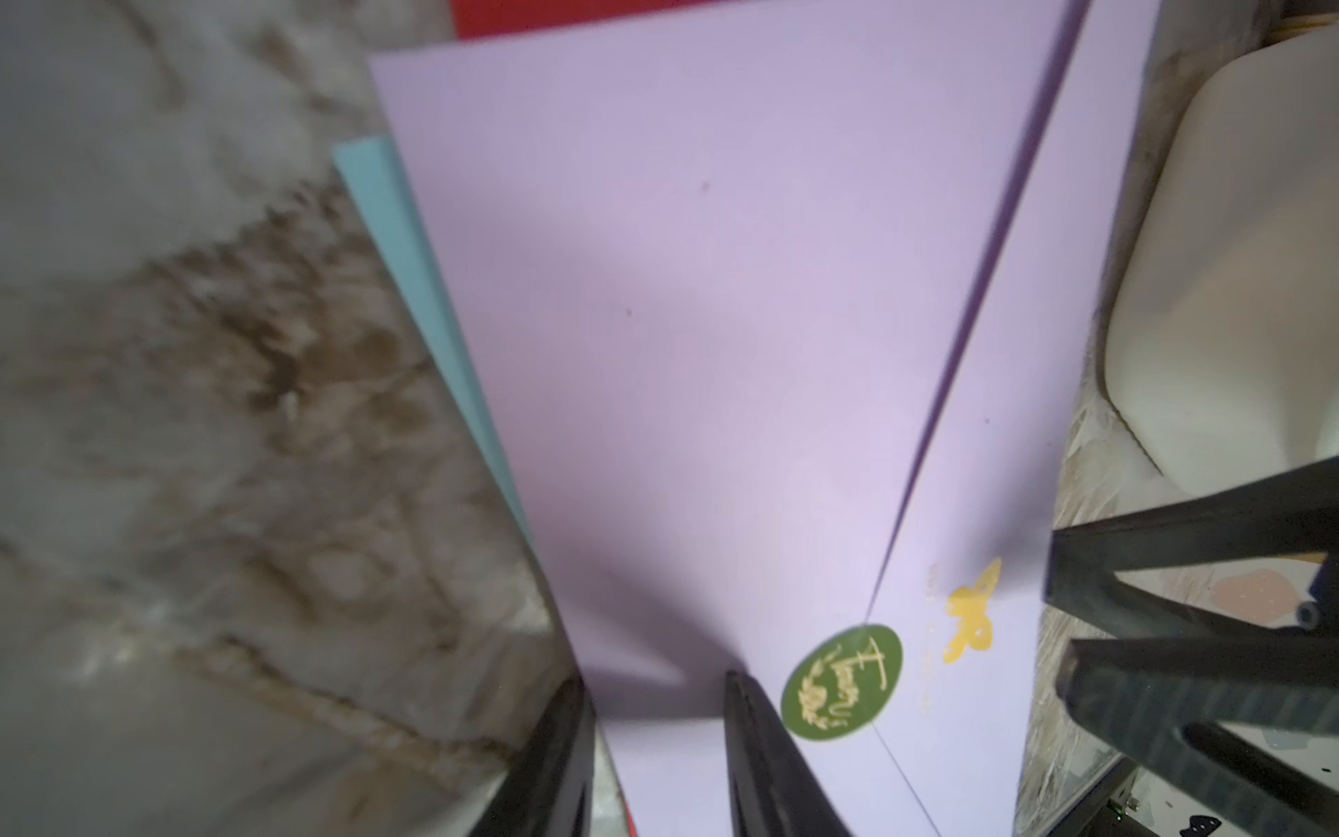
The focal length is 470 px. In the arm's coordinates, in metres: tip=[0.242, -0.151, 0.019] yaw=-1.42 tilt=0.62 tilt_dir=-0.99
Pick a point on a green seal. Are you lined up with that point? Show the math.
Green seal: pixel (839, 690)
Spot straight below the gripper: (662, 698)
Error right in the picture ≈ 0.036 m
Error up in the picture ≈ -0.004 m
Picture right, in the arm's axes = (cos(yaw), sin(yaw)) = (cos(-1.42), sin(-1.42)) = (0.150, -0.989)
Picture up, in the arm's axes = (-sin(yaw), cos(yaw)) = (0.989, 0.150)
Move = error right · picture right + error up · picture up = 0.036 · (0.150, -0.989) + (-0.004) · (0.989, 0.150) = (0.001, -0.036) m
Target = tip + move = (0.242, -0.151) + (0.001, -0.036) = (0.243, -0.187) m
Length of the move = √(0.001² + (-0.036)²) = 0.036 m
Lined up (within 0.02 m)? 0.036 ≥ 0.02, so no
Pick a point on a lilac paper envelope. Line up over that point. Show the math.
Lilac paper envelope: pixel (713, 201)
Spot straight below the gripper: (662, 698)
Error right in the picture ≈ 0.001 m
Error up in the picture ≈ 0.085 m
Picture right, in the arm's axes = (cos(yaw), sin(yaw)) = (cos(-1.42), sin(-1.42)) = (0.150, -0.989)
Picture up, in the arm's axes = (-sin(yaw), cos(yaw)) = (0.989, 0.150)
Move = error right · picture right + error up · picture up = 0.001 · (0.150, -0.989) + 0.085 · (0.989, 0.150) = (0.084, 0.012) m
Target = tip + move = (0.242, -0.151) + (0.084, 0.012) = (0.326, -0.139) m
Length of the move = √(0.084² + 0.012²) = 0.085 m
Lined up before the move (within 0.02 m)? 0.085 ≥ 0.02, so no
